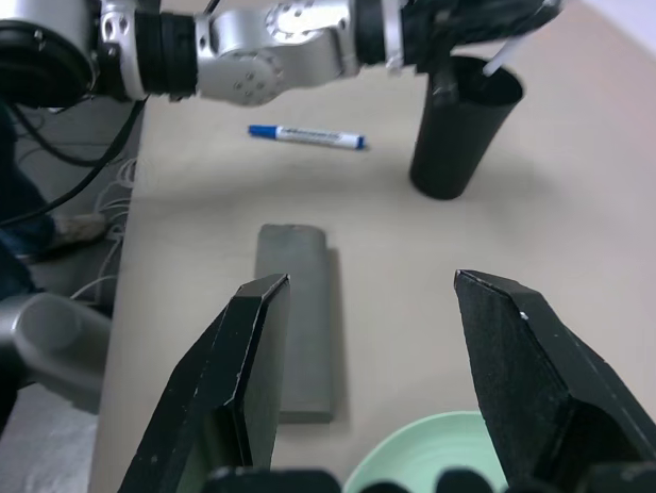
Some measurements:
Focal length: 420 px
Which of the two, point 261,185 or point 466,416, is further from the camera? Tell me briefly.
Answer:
Given point 261,185 and point 466,416, the farther one from the lens is point 261,185.
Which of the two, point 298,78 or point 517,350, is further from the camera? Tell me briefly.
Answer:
Given point 298,78 and point 517,350, the farther one from the lens is point 298,78.
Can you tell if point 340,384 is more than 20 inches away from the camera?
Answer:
no
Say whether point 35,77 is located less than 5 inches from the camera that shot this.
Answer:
no
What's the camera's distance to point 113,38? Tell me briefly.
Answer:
Measured from the camera, point 113,38 is 10.3 inches away.
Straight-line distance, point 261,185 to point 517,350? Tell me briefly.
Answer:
Measured point to point, point 261,185 and point 517,350 are 13.1 inches apart.
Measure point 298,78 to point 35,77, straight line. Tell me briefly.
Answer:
Straight-line distance, point 298,78 to point 35,77: 6.4 inches.
